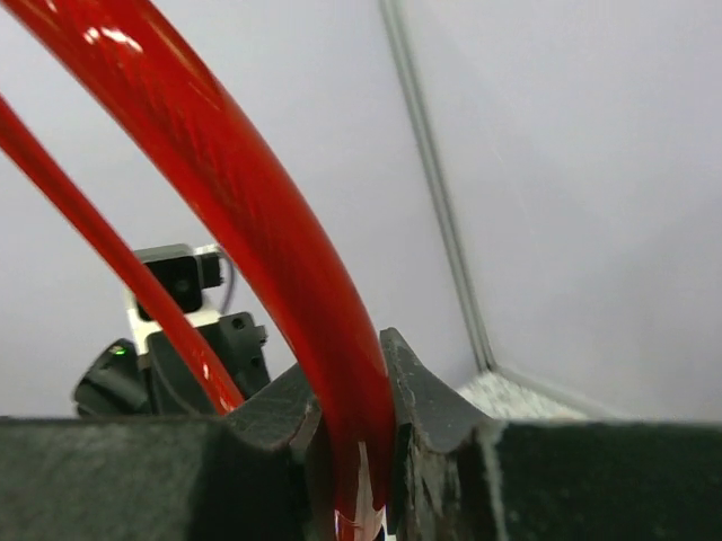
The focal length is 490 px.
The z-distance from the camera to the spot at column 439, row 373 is 110 cm.
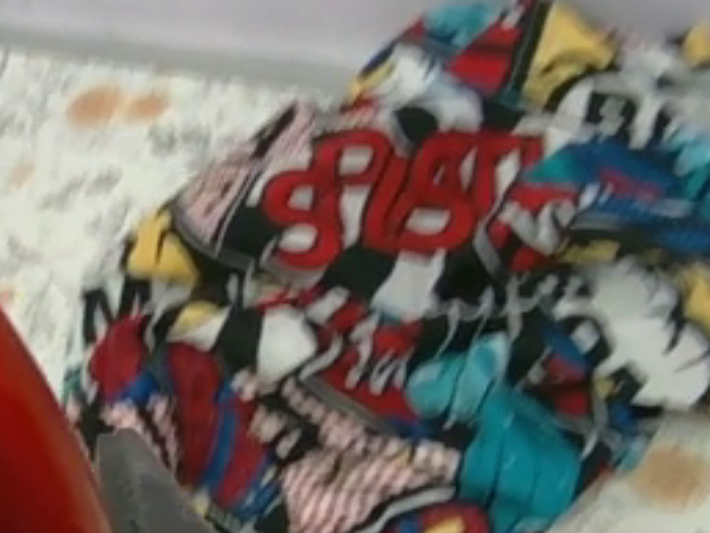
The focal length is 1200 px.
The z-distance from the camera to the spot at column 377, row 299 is 53 cm.
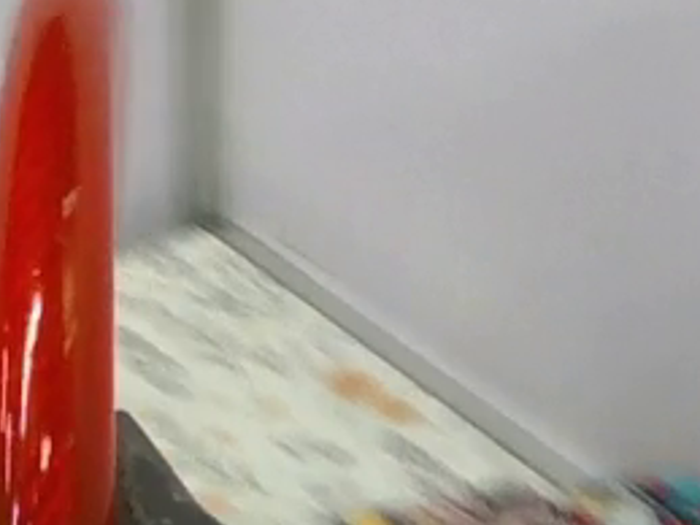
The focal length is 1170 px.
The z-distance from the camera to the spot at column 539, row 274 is 83 cm.
